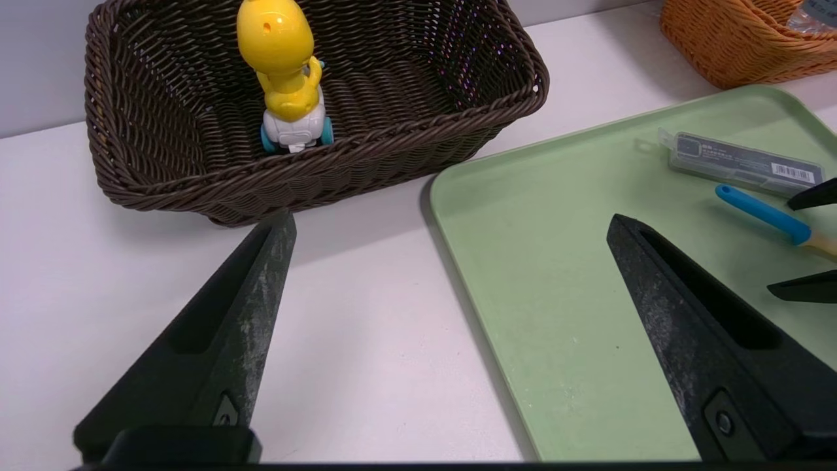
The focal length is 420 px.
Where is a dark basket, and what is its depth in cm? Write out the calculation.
Location: (392, 140)
Edges: (85, 113), (531, 113)
Apparent size = 531 - 85 = 446 px
Real size ≈ 29.0 cm
Distance = focal length · real size / apparent size = 420 · 29.0 / 446 = 27.3 cm
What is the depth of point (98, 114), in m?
0.265
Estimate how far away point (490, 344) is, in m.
0.296
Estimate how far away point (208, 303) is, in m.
0.082
